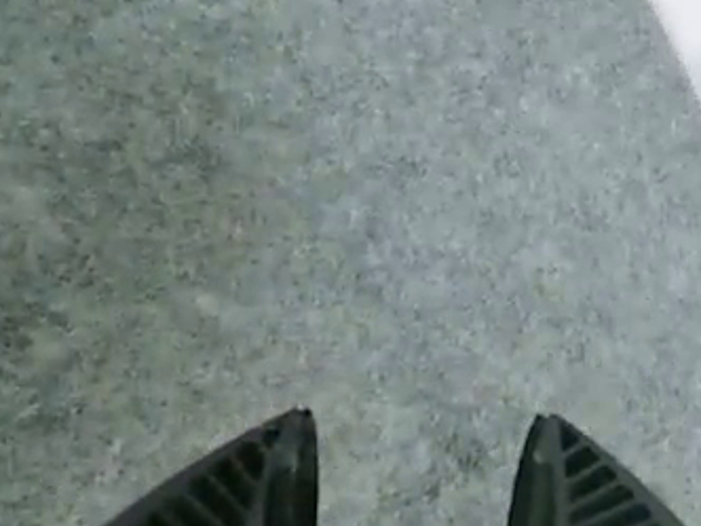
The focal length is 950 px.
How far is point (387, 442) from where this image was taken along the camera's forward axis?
0.975ft

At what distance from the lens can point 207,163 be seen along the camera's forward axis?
29.2cm

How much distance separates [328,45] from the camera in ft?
1.067

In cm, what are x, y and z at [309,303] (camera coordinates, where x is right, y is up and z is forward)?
(-1.3, -1.2, 29.6)

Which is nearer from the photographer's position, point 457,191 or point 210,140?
point 210,140

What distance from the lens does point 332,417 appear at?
0.290 metres

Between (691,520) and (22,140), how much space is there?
266mm

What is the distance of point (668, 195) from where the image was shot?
15.29 inches

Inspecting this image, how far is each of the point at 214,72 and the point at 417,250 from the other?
0.088 meters

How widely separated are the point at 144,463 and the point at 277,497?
154 mm

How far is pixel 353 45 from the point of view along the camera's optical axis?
330 mm

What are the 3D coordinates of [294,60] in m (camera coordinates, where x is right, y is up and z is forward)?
(-0.018, 0.067, 0.317)

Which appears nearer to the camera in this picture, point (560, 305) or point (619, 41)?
point (560, 305)

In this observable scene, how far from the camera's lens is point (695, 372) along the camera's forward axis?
36.9 centimetres

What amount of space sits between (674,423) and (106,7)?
0.249 meters

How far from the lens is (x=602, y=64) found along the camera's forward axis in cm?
38.9

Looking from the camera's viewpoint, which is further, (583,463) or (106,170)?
(106,170)

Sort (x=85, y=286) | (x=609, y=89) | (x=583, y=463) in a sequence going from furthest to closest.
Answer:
(x=609, y=89)
(x=85, y=286)
(x=583, y=463)

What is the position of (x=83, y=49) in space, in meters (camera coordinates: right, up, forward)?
(-0.078, 0.062, 0.283)

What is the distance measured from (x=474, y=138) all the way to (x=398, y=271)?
0.211ft

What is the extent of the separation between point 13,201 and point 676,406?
248 millimetres

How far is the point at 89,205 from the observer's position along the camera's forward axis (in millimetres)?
271

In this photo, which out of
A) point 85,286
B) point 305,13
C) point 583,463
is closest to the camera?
point 583,463
